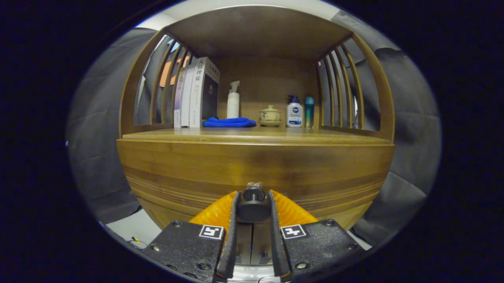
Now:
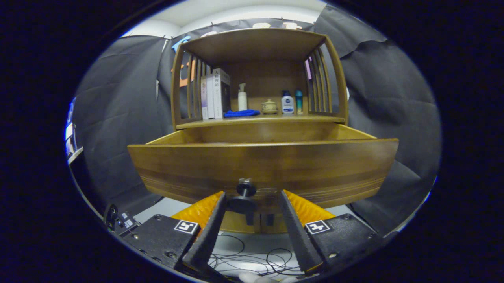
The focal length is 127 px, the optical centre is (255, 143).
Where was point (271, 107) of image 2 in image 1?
[272, 117]
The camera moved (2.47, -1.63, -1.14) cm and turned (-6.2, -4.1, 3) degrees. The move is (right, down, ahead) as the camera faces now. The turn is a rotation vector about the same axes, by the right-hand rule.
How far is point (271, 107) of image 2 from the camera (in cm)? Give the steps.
Same point in image 1: (272, 117)
Lens distortion: too large to triangulate
Estimated depth ≈ 57.8 cm
